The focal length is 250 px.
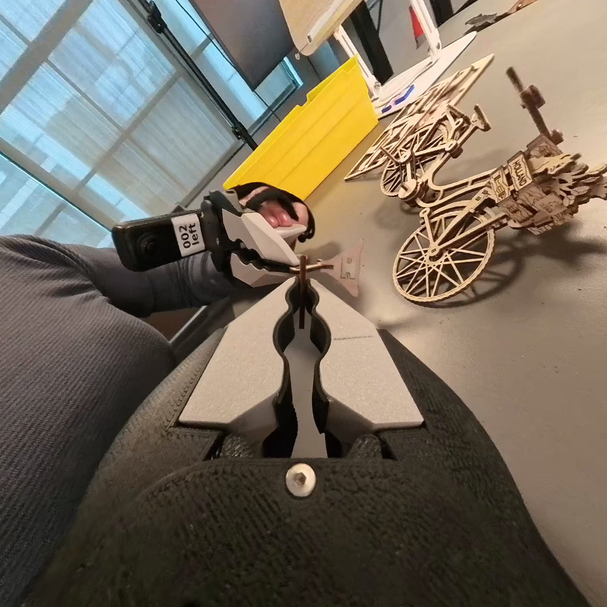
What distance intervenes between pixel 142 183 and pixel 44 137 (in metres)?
0.712

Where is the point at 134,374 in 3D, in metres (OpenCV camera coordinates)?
(-0.169, 0.071, 0.255)

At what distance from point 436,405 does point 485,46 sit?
1.721 feet

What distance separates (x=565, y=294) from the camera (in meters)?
0.120

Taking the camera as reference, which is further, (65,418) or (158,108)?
(158,108)

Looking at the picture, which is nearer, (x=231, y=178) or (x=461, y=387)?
(x=461, y=387)

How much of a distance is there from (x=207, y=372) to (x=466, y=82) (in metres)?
0.443

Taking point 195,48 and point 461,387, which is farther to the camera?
point 195,48

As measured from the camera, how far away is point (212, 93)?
2.590 feet

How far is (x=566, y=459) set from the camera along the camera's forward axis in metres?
0.090

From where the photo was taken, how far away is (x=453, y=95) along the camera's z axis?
1.060ft

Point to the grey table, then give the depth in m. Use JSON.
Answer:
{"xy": [492, 377], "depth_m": 0.119}

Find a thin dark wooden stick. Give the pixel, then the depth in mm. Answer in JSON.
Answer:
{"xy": [301, 305], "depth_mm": 132}

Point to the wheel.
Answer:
(317, 263)

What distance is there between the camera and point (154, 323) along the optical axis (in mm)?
2691

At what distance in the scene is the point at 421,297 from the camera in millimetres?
166

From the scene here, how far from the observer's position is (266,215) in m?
0.231

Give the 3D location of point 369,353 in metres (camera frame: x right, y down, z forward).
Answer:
(0.022, 0.017, 0.085)

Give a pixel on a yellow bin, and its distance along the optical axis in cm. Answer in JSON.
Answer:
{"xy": [312, 131], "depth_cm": 41.4}

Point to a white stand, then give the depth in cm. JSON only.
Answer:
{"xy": [447, 54], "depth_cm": 42.6}

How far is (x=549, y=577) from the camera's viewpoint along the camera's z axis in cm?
4.1

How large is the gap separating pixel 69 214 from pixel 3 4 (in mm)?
1365

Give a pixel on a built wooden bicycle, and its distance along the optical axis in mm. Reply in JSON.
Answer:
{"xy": [460, 229], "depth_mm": 161}
